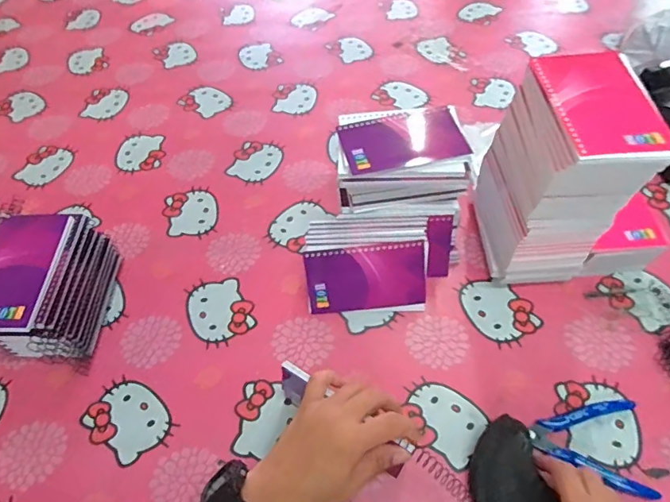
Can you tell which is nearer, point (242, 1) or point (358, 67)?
point (358, 67)

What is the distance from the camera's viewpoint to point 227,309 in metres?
0.545

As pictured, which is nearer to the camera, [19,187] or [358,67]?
[19,187]

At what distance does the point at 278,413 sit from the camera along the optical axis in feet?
1.555

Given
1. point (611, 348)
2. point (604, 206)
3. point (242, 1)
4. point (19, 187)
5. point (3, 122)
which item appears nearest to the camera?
point (604, 206)

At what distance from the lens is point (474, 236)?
0.606 metres

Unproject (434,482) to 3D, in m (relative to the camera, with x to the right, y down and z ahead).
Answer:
(0.090, 0.212, 0.435)

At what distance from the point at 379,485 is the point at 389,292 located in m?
0.195

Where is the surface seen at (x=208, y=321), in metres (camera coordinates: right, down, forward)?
(-0.146, 0.081, 0.535)

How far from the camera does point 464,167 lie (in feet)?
1.624

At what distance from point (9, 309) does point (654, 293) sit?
2.207 feet

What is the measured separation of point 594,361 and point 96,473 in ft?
1.687

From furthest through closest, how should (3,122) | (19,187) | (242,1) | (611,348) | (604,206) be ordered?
(242,1) > (3,122) > (19,187) > (611,348) > (604,206)

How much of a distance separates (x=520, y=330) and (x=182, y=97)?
628 mm

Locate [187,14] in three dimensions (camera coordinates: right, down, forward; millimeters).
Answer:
(-302, -483, 945)

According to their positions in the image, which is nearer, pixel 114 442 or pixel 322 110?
pixel 114 442

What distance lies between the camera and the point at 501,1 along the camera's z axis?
0.942 meters

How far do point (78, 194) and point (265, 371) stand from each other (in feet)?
1.257

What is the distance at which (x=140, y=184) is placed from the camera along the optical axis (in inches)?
26.12

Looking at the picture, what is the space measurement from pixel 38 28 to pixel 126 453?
34.67 inches

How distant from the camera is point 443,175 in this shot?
19.50 inches

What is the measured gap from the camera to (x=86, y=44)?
2.895 ft

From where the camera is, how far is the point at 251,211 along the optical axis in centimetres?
62.6
